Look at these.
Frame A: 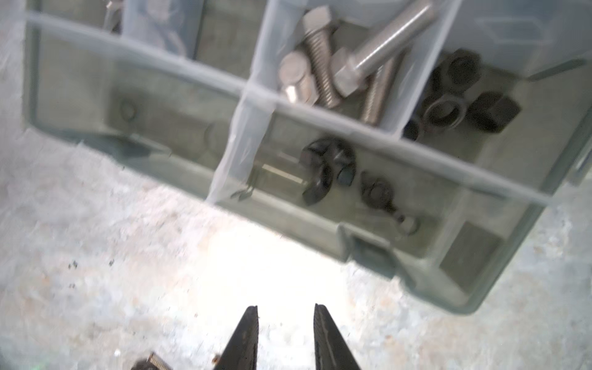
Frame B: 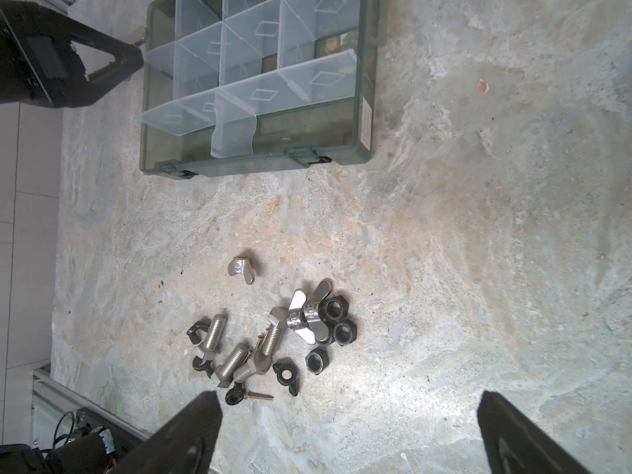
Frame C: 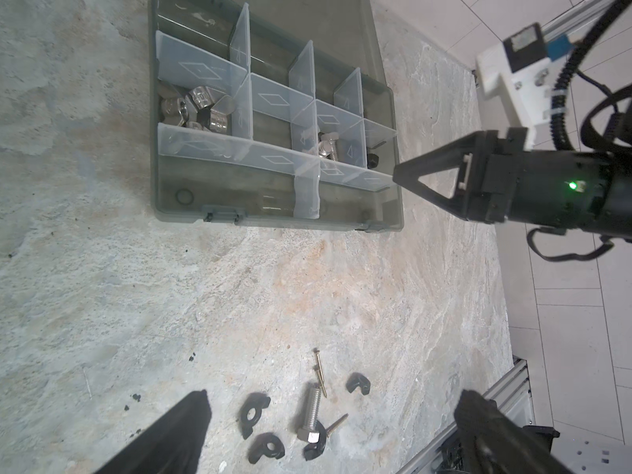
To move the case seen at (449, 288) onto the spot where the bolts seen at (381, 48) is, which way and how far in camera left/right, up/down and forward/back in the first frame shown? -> left: 50 mm; up: 123 mm; back: 19 mm
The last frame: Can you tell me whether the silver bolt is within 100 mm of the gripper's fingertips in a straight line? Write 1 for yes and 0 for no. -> 0
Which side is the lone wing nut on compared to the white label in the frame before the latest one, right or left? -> left
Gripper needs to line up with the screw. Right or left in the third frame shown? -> left
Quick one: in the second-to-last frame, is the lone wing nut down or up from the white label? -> down
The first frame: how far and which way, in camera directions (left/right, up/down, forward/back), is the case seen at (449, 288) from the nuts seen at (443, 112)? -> right: 4 mm; down: 99 mm; forward: 1 mm
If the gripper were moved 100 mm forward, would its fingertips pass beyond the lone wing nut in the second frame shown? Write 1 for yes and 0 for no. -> 0
